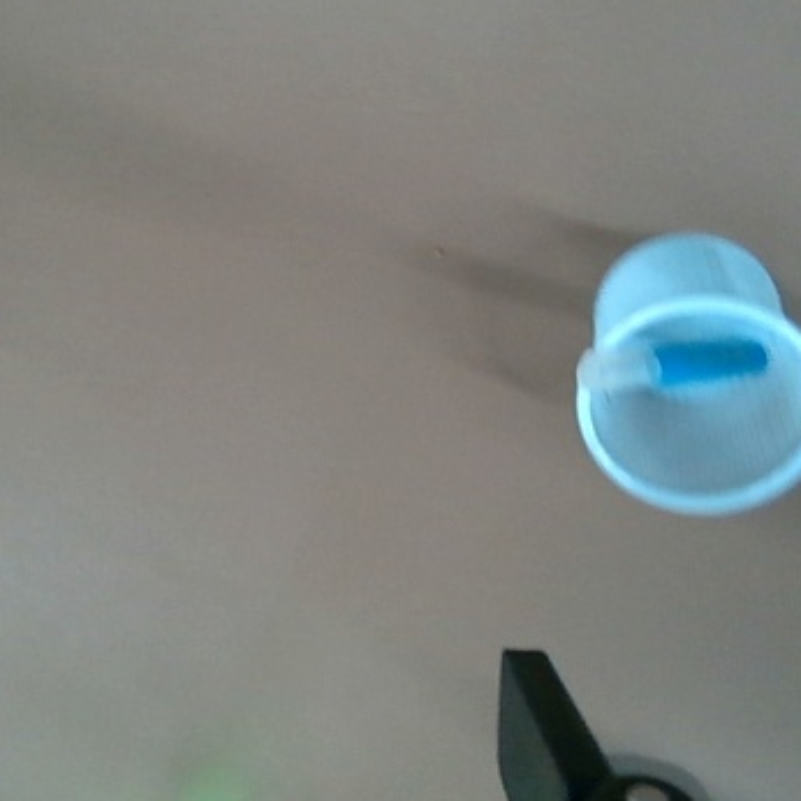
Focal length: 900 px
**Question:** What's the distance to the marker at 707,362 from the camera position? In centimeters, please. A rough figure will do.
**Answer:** 38 cm

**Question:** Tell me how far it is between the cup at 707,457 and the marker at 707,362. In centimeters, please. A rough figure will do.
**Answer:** 4 cm

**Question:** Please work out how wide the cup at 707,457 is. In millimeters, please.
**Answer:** 86 mm

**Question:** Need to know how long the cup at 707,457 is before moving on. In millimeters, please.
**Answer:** 125 mm

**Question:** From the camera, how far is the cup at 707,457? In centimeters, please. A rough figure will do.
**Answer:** 38 cm

